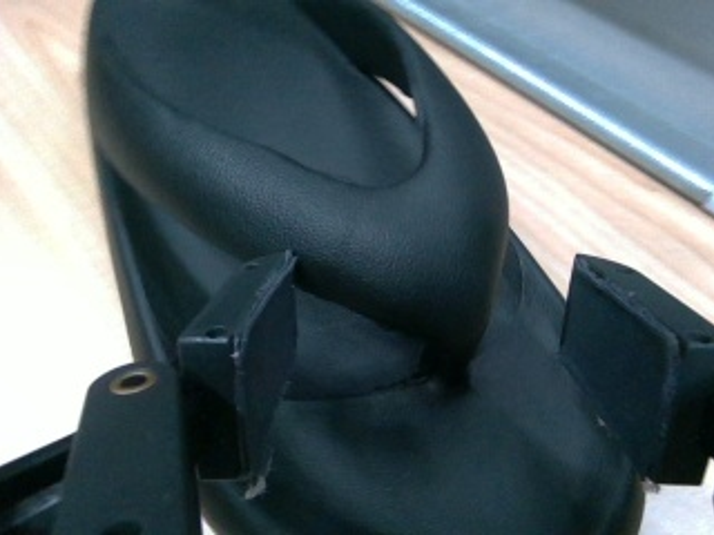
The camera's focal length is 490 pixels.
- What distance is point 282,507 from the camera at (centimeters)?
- 10.2 centimeters
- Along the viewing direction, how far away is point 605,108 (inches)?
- 7.9 inches
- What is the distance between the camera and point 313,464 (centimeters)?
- 11.0 centimeters
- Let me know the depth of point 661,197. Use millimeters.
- 183 millimeters
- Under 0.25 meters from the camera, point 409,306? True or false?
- true
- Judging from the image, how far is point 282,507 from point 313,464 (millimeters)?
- 11 millimeters
